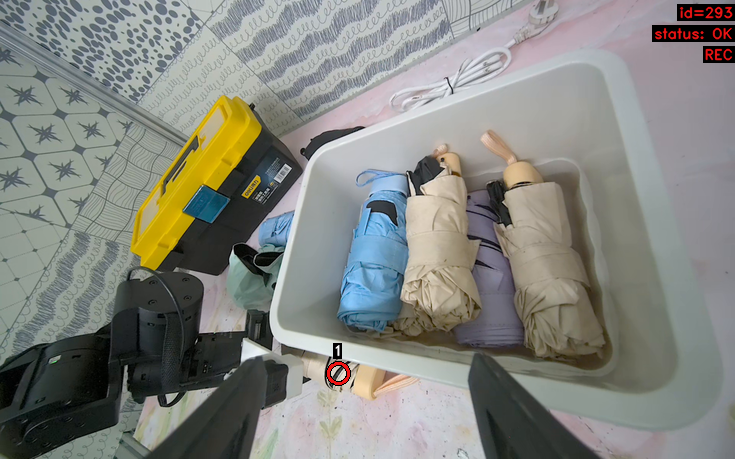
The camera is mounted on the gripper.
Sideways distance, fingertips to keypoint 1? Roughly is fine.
33mm left
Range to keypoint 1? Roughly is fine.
311mm
